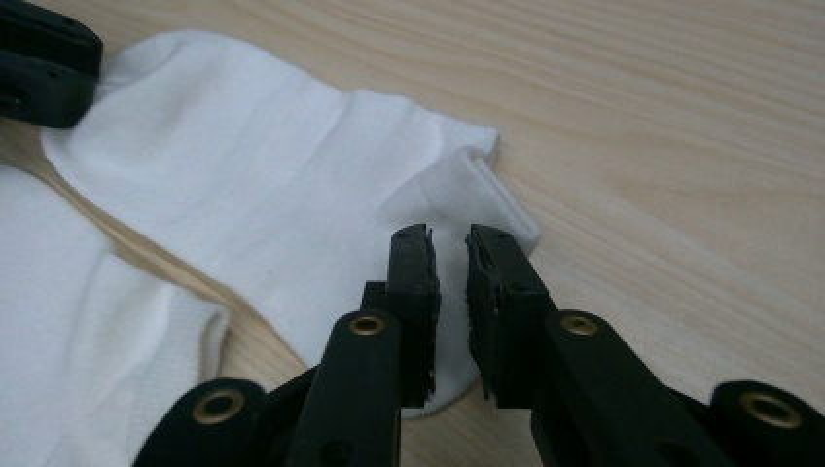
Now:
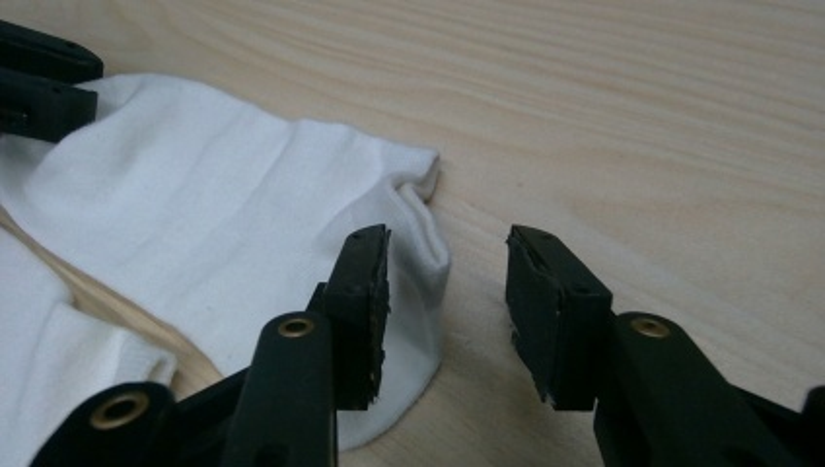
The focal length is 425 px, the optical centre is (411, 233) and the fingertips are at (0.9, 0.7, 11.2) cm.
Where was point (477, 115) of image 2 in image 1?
[526, 96]
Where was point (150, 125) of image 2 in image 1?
[196, 84]
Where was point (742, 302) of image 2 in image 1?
[786, 286]
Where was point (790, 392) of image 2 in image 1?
out of view
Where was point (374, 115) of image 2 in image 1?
[422, 89]
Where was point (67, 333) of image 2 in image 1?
[115, 286]
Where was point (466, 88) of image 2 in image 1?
[513, 68]
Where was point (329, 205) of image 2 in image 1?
[392, 176]
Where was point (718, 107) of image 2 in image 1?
[762, 102]
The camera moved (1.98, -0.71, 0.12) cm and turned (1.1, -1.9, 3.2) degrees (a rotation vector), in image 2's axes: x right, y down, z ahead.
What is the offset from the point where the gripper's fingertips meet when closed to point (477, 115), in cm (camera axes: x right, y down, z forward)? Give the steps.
Match in image 1: (526, 96)
Lens distortion: small
With the camera's turn undone = (526, 96) rotated by (-1.1, 1.9, -3.2) degrees = (533, 97)
Shift in x = 533 − 477 = 56 px
Pixels from centre = 533 − 411 = 122 px
Depth = (focal length × move right − pixels from centre × move ahead) / shift = (425 × 1.98 − 122 × 0.12) / 56 = (841.5 − 14.64) / 56 = 826.86 / 56 = 14.8 cm
Right of the camera = (x − centre x) × depth / focal length = (477 − 411) × 14.8 / 425 = 2.3 cm
Down from the camera = (y − centre y) × depth / focal length = (115 − 233) × 14.8 / 425 = -4.1 cm
Offset = (right, down, depth) − fingertips = (2.3, -4.1, 14.8) − (0.9, 0.7, 11.2) = (1.4, -4.8, 3.6) cm
Between the fingers? no
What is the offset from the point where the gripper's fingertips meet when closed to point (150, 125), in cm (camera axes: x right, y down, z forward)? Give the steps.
Match in image 1: (196, 84)
Lens distortion: small
With the camera's turn undone = (196, 84) rotated by (-1.1, 1.9, -3.2) degrees = (207, 107)
Shift in x = 207 − 150 = 57 px
Pixels from centre = 207 − 411 = -204 px
Depth = (focal length × move right − pixels from centre × move ahead) / shift = (425 × 1.98 − (-204) × 0.12) / 57 = (841.5 − (-24.48)) / 57 = 865.98 / 57 = 15.2 cm
Right of the camera = (x − centre x) × depth / focal length = (150 − 411) × 15.2 / 425 = -9.3 cm
Down from the camera = (y − centre y) × depth / focal length = (125 − 233) × 15.2 / 425 = -3.9 cm
Offset = (right, down, depth) − fingertips = (-9.3, -3.9, 15.2) − (0.9, 0.7, 11.2) = (-10.2, -4.6, 4.0) cm
Between the fingers? no
